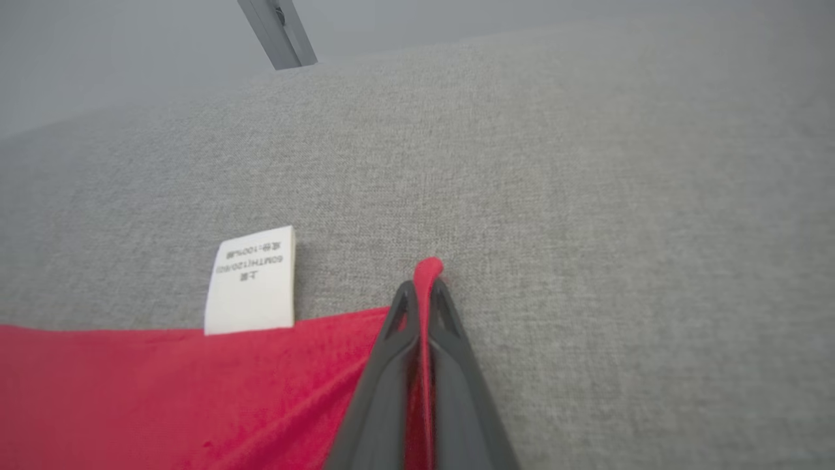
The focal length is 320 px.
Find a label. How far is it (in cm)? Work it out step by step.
Location: (252, 280)
Edge pixels: (249, 234), (249, 330)
Apparent size = 330 - 234 = 96 px
True size ≈ 3.0 cm
Depth = focal length * true size / apparent size = 320 * 3.0 / 96 = 10.0 cm
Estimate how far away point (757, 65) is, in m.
0.122
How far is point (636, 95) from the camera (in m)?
0.121
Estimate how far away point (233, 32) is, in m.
0.444
